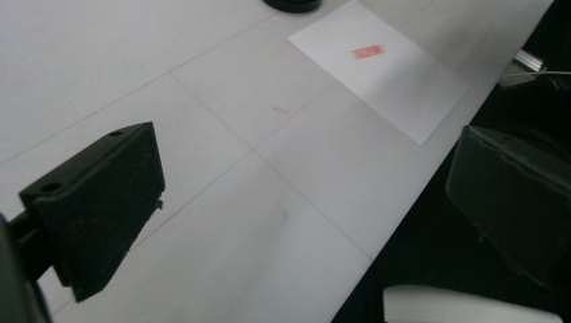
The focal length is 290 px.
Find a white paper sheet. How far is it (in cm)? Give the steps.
Position in the image: (395, 77)
Endpoints: (320, 21), (445, 115)
Apparent span = √((445 - 320)² + (115 - 21)²) = 156 px
True span ≈ 14.5 cm
Depth = focal length · true span / apparent span = 290 · 14.5 / 156 = 27.0 cm
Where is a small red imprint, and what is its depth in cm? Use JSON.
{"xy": [375, 50], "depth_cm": 27.8}
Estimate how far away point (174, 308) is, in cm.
15.3
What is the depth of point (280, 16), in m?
0.28
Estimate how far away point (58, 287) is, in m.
0.14
